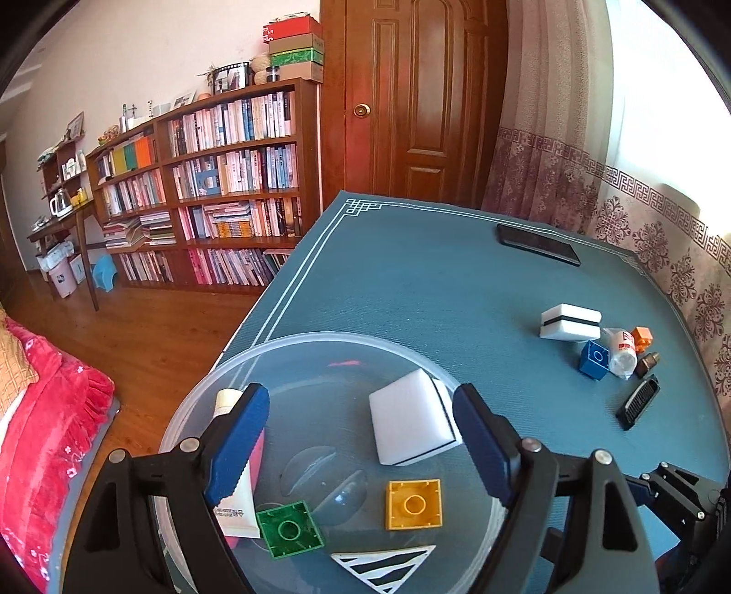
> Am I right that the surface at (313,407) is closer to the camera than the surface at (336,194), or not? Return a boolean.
true
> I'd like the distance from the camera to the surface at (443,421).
15.1 cm
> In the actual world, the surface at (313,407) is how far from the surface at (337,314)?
11.4 cm
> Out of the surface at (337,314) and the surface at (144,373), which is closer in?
the surface at (337,314)
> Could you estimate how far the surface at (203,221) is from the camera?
128.9 cm
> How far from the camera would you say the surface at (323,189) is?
130.2 cm
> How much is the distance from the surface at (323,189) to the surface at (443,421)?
135.6 cm
